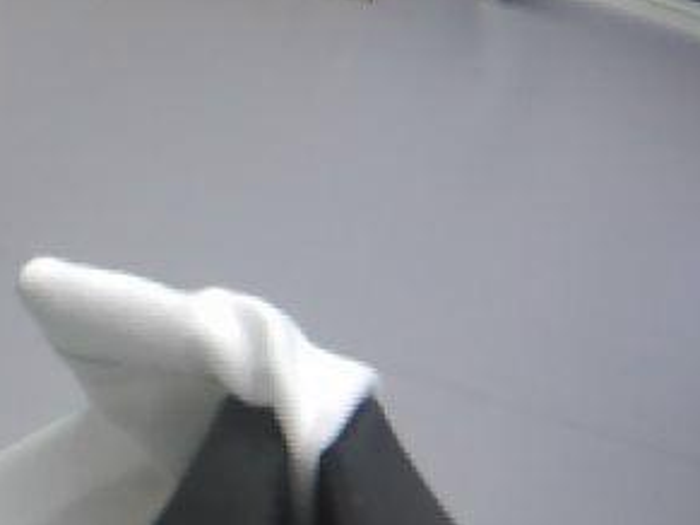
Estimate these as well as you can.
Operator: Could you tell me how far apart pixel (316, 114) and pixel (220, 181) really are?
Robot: 0.61 m.
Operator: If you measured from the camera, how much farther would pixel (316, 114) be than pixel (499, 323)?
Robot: 0.58 m.
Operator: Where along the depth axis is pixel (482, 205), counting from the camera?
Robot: 3.37 m.
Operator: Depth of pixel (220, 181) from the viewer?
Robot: 2.96 m.
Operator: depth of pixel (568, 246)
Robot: 3.36 m.
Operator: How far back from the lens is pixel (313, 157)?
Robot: 3.23 m.
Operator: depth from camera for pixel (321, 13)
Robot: 4.21 m.
